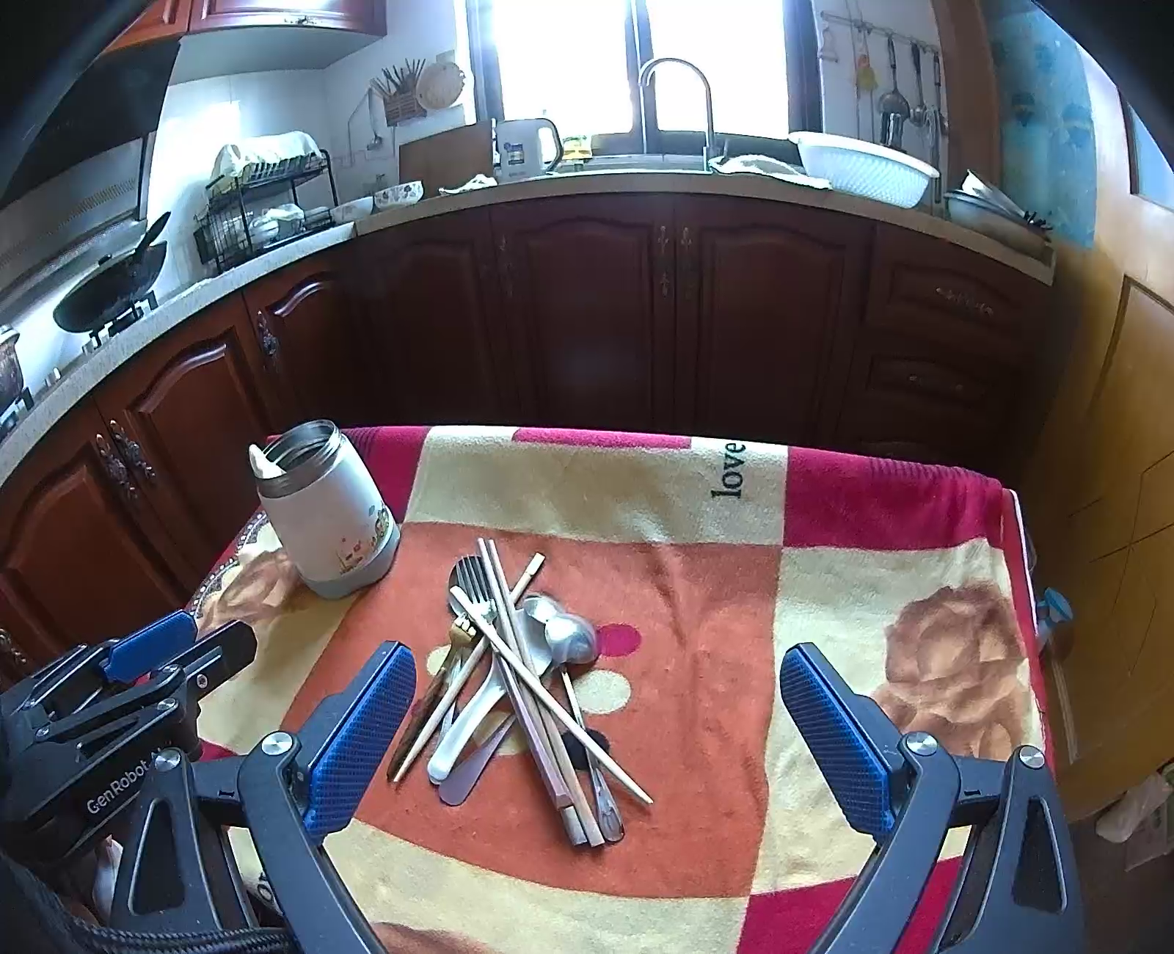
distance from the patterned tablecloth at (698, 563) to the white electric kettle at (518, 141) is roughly 52.5 in
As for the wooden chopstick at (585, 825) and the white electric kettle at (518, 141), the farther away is the white electric kettle.
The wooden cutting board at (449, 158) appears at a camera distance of 44.3 in.
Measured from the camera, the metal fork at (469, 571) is 13.6 in away.
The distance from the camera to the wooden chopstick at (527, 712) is 10.1 in.
